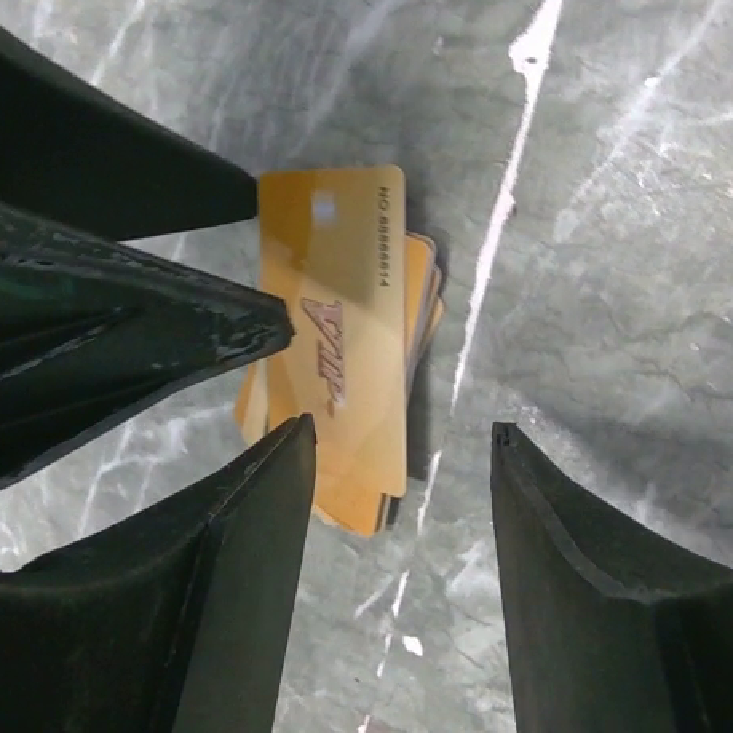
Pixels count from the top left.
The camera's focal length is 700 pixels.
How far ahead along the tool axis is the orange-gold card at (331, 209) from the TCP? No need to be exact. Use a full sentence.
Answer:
In the pointing direction, the distance still to close between the jaws and the orange-gold card at (331, 209) is 6 cm.
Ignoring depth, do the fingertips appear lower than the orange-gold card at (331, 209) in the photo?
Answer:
Yes.
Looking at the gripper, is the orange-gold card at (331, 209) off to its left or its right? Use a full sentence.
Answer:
To grasp the orange-gold card at (331, 209), the jaws have to slide left.
